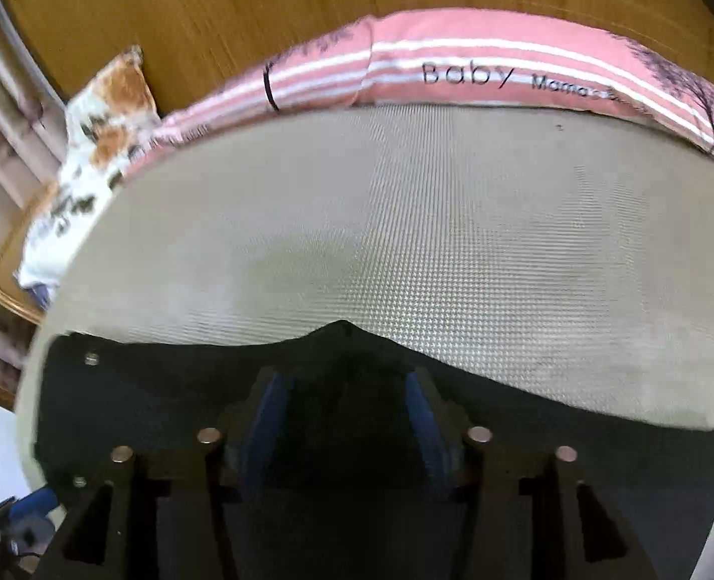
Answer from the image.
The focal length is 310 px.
- From where this photo was taken, how far away is the spot at (577, 126)? Reply in plain English.
- The depth of the spot at (577, 126) is 0.228 m.
- From the camera, how far is the spot at (468, 245)? Reply in plain English.
- The depth at the spot at (468, 245) is 0.192 m.
- I want to know how far the spot at (447, 248) is from the camera. Reply in plain English.
- The depth of the spot at (447, 248) is 0.195 m.
- How far apart are the spot at (577, 126) and the spot at (554, 340) in real space, point to point? Reply in plain English.
- distance from the spot at (577, 126) to the spot at (554, 340) is roughly 0.247 m
- I'm wondering how far the spot at (447, 248) is from the spot at (364, 489). Reply in plain English.
- A straight line from the spot at (364, 489) to the spot at (447, 248) would be 0.149 m long.
